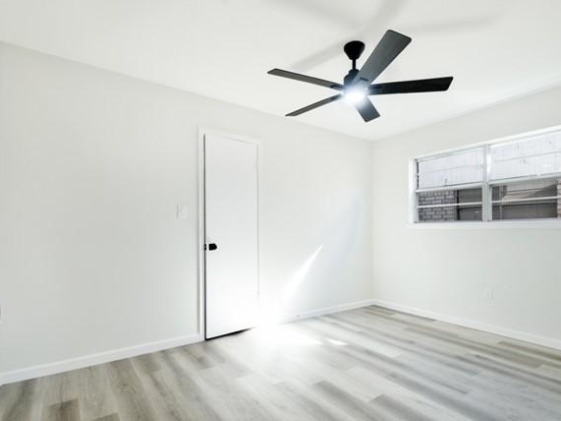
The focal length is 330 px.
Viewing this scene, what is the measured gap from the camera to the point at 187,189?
3.38 meters

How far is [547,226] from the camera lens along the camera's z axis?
3182 millimetres

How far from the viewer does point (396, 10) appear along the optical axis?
2138mm

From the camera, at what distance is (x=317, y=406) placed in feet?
7.11

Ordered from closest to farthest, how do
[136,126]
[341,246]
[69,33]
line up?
[69,33] → [136,126] → [341,246]

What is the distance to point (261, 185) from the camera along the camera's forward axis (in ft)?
12.9

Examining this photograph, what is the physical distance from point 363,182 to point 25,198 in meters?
4.04

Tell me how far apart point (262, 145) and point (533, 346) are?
11.7 ft

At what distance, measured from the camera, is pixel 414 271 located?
175 inches

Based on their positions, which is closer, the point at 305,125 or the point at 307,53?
the point at 307,53

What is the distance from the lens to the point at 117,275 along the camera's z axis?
2.98m

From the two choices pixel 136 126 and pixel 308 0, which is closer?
pixel 308 0

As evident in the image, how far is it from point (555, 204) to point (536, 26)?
6.23ft

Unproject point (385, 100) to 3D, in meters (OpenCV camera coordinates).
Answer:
(1.16, -1.20, 3.55)

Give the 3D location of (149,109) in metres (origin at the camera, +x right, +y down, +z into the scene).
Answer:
(-1.26, -0.97, 3.20)

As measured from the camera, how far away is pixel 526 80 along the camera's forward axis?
9.98ft

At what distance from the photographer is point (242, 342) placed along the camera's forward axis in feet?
11.1

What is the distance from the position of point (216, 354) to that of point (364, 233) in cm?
285

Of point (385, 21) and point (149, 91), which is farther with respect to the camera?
point (149, 91)

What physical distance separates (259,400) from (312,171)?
2.92 m

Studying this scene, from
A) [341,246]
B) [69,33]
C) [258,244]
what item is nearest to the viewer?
[69,33]

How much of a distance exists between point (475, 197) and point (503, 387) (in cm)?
231

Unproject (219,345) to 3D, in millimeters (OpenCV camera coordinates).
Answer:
(-606, 1353, 3297)
